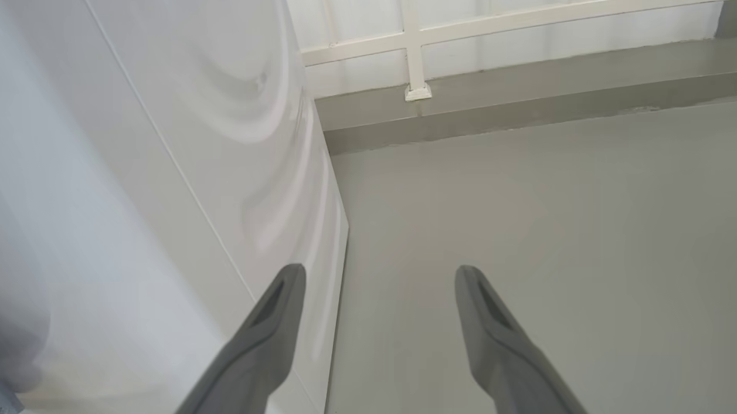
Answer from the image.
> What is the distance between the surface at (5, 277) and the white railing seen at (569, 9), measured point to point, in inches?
45.5 inches or so.
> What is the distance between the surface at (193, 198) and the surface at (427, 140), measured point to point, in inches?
33.8 inches or so.
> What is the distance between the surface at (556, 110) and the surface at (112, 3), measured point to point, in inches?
38.3 inches or so.
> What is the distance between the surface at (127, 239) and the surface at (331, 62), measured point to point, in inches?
41.0 inches or so.
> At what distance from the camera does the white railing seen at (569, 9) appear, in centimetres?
The depth is 96.2 centimetres.
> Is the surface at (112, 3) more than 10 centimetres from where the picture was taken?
yep
